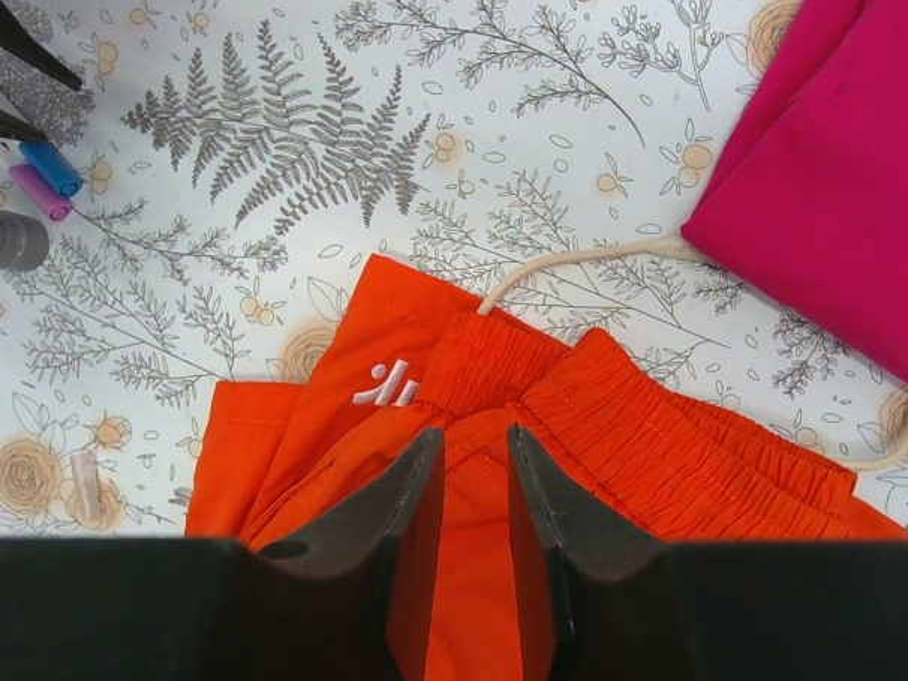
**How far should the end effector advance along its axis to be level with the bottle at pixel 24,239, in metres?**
0.152 metres.

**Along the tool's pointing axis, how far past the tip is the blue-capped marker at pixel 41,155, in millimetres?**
185 millimetres.

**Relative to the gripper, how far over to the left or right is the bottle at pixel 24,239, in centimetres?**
Left by 22.6 centimetres.

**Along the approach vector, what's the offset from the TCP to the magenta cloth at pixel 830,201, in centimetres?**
12.6 centimetres.

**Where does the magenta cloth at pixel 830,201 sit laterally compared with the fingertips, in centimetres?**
Right by 14.6 centimetres.

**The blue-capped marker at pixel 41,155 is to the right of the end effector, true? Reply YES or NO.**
NO.

